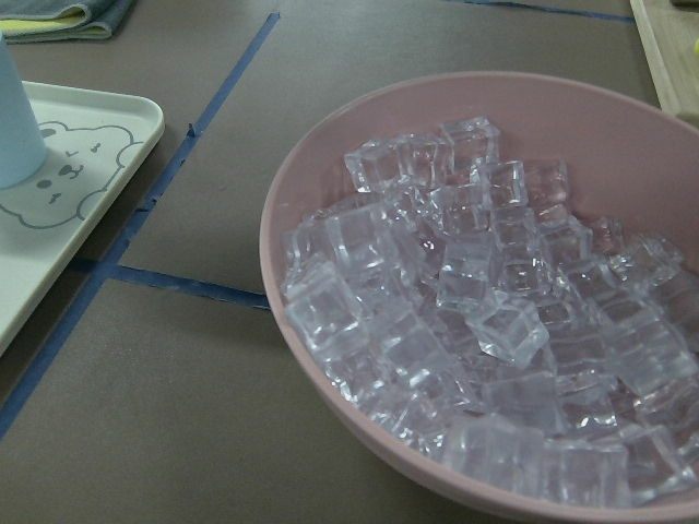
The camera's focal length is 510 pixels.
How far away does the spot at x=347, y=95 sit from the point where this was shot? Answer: 403 mm
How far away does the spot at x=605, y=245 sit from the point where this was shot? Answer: 254 mm
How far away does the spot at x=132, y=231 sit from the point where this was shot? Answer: 311 mm
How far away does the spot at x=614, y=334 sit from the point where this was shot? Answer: 216 mm
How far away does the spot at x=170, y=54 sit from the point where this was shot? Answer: 441 mm
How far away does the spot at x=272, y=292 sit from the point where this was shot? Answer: 180 mm
